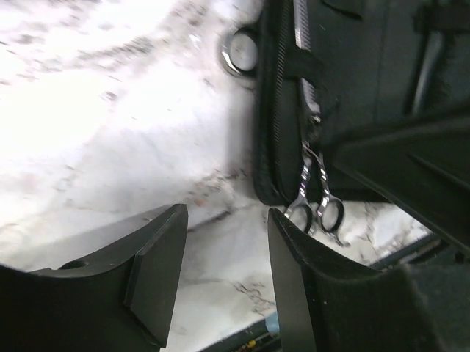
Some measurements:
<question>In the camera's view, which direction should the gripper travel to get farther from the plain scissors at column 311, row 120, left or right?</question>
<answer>left</answer>
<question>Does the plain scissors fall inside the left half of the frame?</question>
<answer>no</answer>
